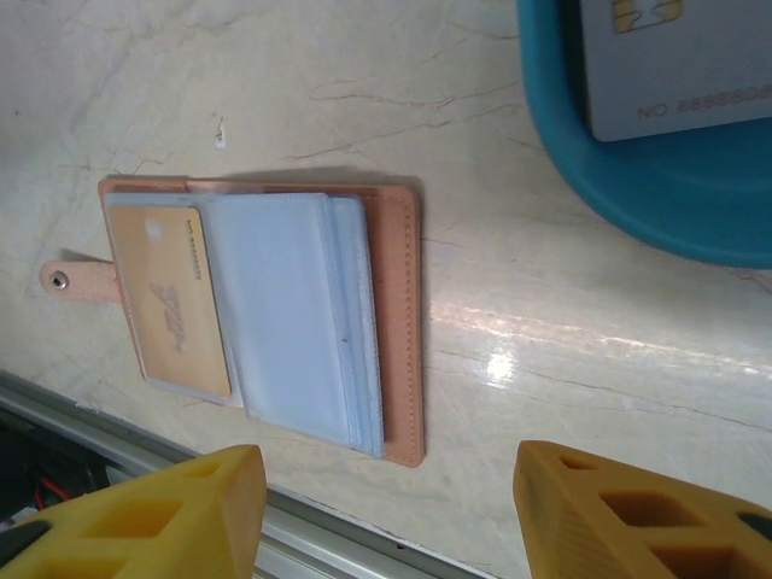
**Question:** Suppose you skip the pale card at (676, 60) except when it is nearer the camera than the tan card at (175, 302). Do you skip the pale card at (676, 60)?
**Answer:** no

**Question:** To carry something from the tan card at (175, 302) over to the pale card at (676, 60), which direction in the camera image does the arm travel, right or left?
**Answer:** right

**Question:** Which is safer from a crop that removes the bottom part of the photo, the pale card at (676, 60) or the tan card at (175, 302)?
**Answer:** the pale card

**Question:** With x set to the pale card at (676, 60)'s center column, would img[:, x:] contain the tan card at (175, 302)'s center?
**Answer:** no

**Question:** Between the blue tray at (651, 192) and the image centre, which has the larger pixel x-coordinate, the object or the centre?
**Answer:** the object

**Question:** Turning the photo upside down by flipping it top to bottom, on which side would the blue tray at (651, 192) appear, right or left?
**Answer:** right

